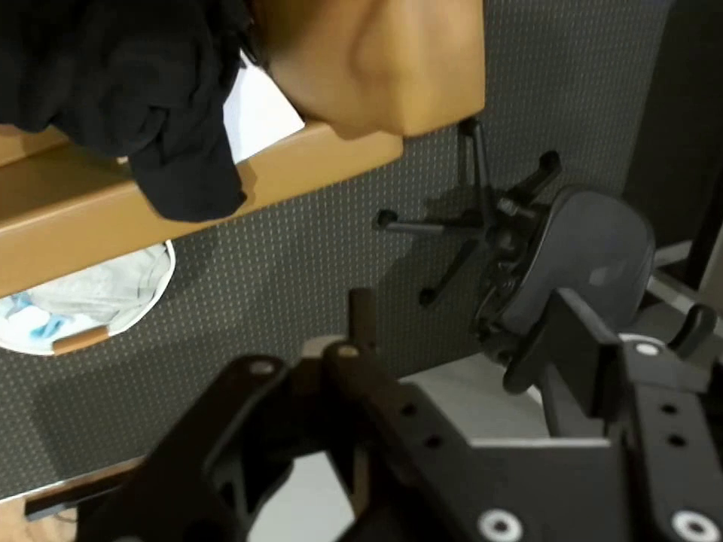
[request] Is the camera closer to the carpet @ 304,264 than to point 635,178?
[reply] yes
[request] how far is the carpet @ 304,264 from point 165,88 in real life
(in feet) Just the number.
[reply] 3.7
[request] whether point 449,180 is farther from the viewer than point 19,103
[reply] yes
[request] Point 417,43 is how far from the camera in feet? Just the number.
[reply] 2.2
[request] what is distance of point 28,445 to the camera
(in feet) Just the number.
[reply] 5.5
